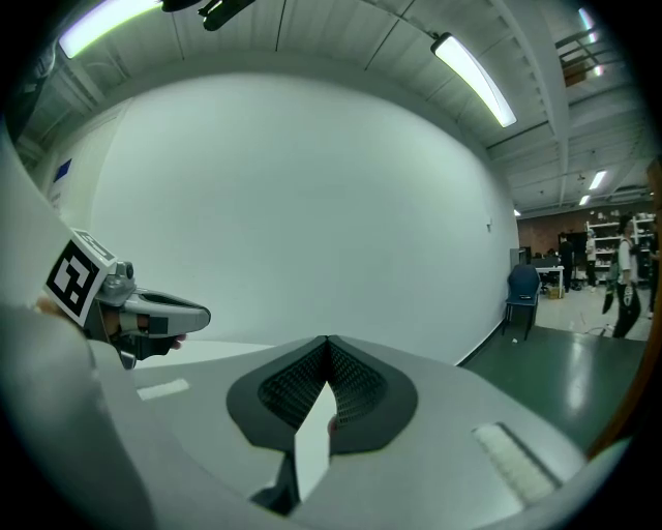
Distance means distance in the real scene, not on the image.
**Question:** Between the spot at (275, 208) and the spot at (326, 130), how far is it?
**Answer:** 19.3 inches.

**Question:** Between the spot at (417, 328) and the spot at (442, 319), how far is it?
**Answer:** 9.5 inches.

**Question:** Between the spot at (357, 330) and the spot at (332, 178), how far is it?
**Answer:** 26.8 inches.

